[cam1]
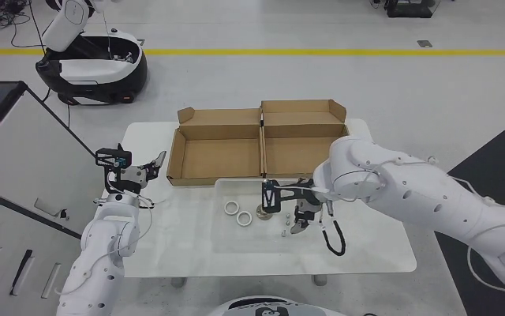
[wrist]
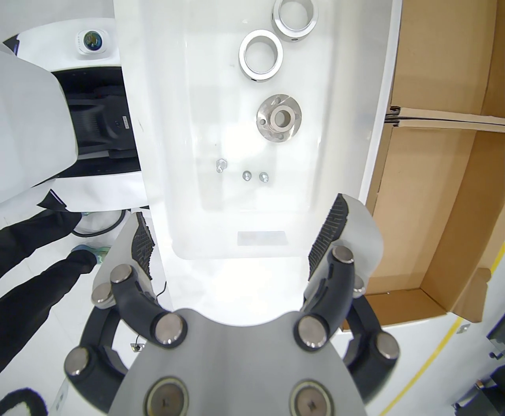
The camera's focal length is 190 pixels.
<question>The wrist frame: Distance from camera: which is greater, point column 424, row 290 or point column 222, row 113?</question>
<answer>point column 424, row 290</answer>
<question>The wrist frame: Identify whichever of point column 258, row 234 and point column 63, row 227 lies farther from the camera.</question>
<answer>point column 63, row 227</answer>
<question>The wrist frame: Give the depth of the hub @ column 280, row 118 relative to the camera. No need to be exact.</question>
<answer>9 in</answer>
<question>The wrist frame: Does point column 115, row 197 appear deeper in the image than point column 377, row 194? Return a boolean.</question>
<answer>true</answer>
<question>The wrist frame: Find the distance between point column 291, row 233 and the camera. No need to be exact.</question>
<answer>12 in</answer>
